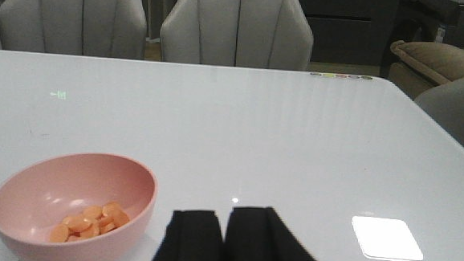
Along the approach direction, how far must the gripper still advance to reach the bowl at pixel (73, 213)? -> 0.230 meters
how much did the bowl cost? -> can't tell from the photo
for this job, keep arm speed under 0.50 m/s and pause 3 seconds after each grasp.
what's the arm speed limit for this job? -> the arm speed should stay under 0.50 m/s.
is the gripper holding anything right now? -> no, nothing
Operator question: is the bowl at pixel (73, 213) to the gripper's left in this view? -> yes
Measure the sideways offset of the spot at pixel (89, 222) from the jaws. -> left: 0.118 meters
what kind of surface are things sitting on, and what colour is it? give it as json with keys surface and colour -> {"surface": "table", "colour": "white"}
